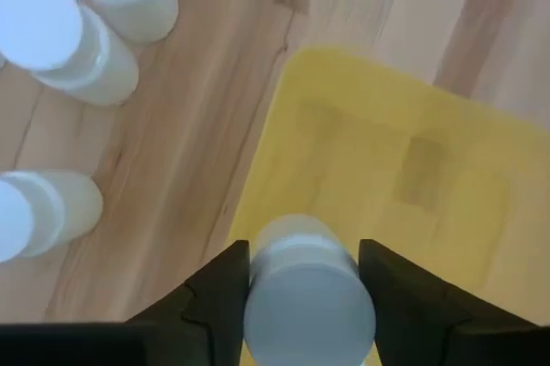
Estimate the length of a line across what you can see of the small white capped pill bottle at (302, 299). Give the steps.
Real span ~ 3.1 cm
Edge pixels: (248, 299), (371, 299)
Span in the image = 371 - 248 = 123 px
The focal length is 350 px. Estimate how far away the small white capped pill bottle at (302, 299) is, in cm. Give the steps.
Distance from the camera = focal length * real span / span in the image = 350 * 3.1 / 123 = 8.8 cm
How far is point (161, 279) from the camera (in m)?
0.218
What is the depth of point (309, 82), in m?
0.216
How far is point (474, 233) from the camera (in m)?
0.233
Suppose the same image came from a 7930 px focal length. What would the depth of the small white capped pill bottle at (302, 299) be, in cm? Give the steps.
Distance from the camera = focal length * real span / span in the image = 7930 * 3.1 / 123 = 199.9 cm
